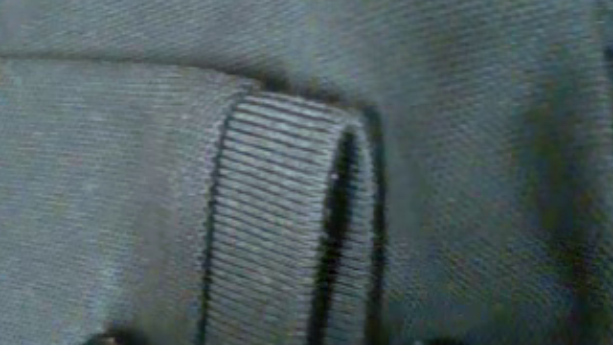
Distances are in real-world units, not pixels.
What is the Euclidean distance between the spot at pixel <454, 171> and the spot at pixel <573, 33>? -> 0.022 m
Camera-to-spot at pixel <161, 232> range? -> 0.089 m
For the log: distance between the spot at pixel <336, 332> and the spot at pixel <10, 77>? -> 0.067 m
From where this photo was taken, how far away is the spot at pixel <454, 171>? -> 0.083 m
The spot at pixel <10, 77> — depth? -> 0.100 m
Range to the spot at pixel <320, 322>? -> 0.083 m
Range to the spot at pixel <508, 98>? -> 0.081 m
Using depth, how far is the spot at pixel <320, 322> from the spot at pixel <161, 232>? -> 0.026 m
